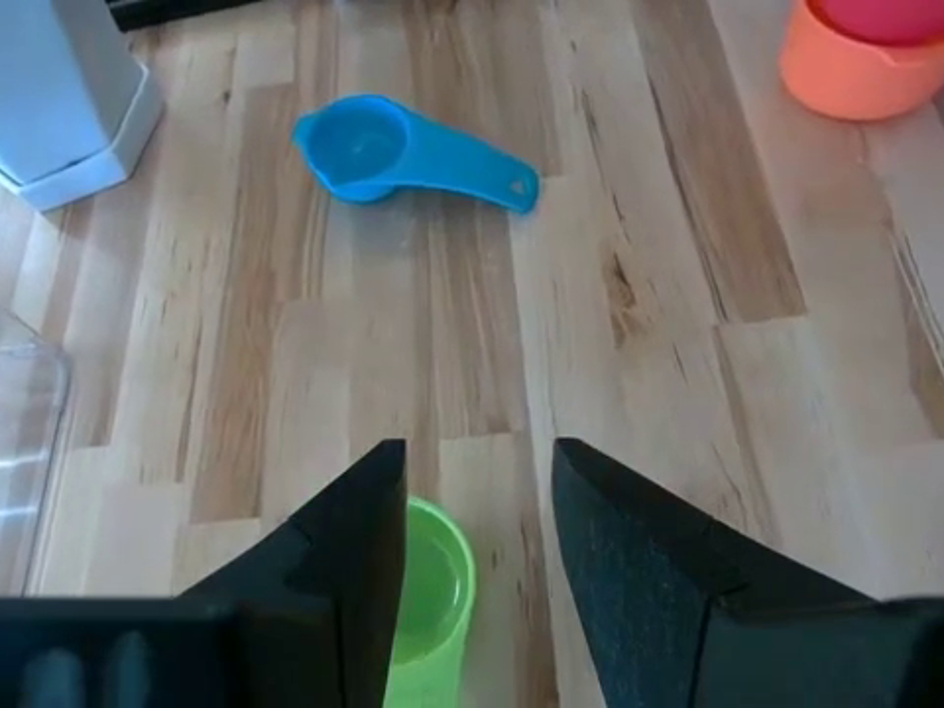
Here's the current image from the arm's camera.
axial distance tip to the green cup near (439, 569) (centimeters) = 13.3
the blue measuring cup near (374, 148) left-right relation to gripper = left
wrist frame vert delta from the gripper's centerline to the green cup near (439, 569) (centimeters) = down: 12.5
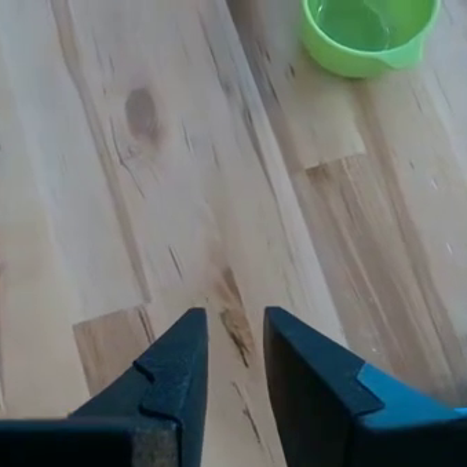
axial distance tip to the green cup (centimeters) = 17.8
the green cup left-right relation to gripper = right
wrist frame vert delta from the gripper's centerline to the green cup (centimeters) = up: 8.0
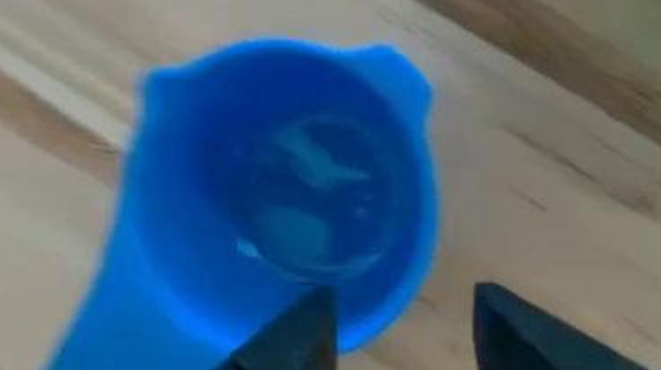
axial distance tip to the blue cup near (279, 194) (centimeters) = 6.7
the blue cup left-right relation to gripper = left
